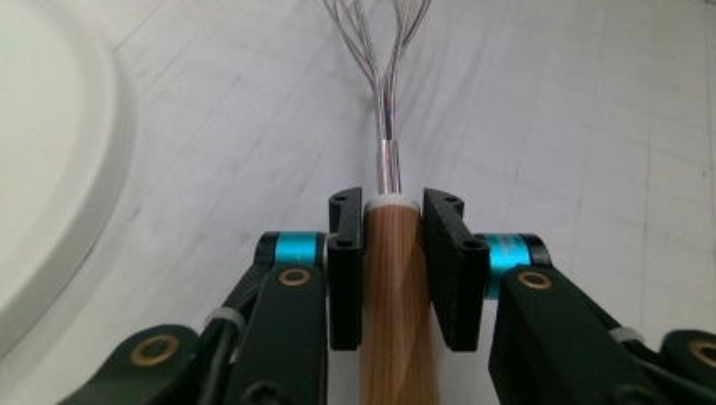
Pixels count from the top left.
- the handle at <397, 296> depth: 8.1 cm
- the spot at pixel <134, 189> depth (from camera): 12.9 cm
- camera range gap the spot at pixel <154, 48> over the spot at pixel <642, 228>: 2.8 cm
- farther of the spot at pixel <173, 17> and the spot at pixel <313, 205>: the spot at pixel <173, 17>
